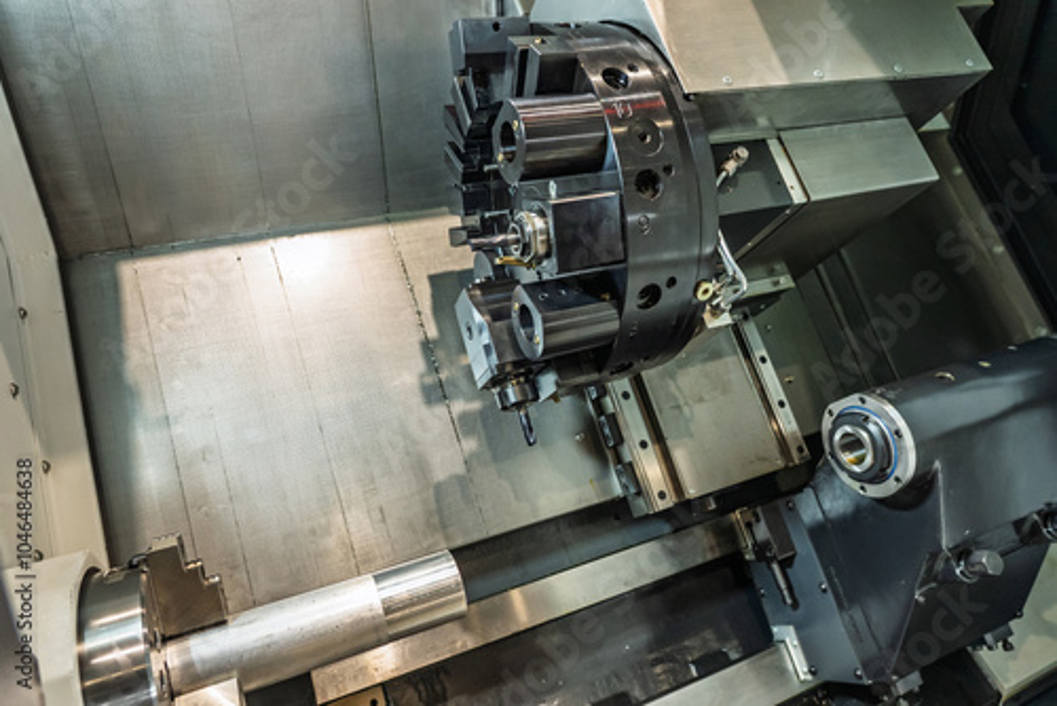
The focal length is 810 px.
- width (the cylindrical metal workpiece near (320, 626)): 7 cm
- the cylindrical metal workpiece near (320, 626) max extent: 32 cm
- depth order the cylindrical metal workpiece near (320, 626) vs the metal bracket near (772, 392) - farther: the metal bracket
